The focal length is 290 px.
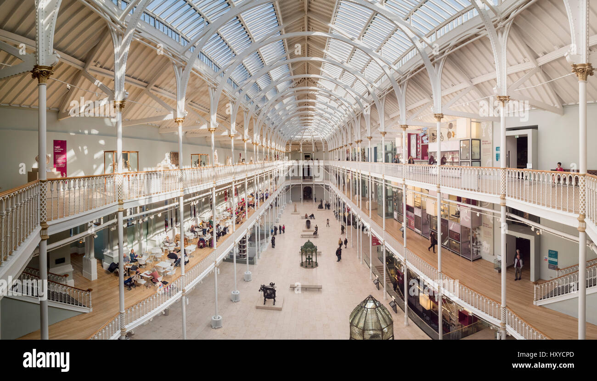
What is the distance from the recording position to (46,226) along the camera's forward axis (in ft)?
20.9

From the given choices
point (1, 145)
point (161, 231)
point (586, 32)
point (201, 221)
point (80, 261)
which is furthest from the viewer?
point (201, 221)

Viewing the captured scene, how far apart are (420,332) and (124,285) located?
15044mm

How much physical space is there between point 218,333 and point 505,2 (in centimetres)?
1872

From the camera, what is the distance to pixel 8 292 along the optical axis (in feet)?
16.1

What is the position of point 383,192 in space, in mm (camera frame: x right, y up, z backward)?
(5659, -107, -19578)

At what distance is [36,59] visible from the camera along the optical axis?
19.3 feet

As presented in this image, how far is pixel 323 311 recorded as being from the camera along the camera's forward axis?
17.9 meters

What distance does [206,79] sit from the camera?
56.1ft

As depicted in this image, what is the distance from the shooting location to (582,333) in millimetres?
6672

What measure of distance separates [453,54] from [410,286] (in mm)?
13979

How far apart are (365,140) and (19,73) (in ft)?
139

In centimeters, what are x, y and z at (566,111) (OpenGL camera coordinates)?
(1201, 355, -1321)

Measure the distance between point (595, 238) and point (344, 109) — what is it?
3487 centimetres

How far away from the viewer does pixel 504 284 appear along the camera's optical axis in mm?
9969

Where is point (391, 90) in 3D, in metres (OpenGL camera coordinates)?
(6.95, 7.54, -22.14)

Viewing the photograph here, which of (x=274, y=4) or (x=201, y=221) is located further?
(x=201, y=221)

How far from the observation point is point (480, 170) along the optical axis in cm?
1123

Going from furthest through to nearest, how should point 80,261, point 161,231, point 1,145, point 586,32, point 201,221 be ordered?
point 201,221 > point 161,231 > point 80,261 > point 1,145 > point 586,32

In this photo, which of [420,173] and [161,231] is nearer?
[420,173]

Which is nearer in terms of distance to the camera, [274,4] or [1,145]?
[1,145]

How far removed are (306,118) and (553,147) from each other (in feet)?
153

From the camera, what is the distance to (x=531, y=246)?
1430 centimetres
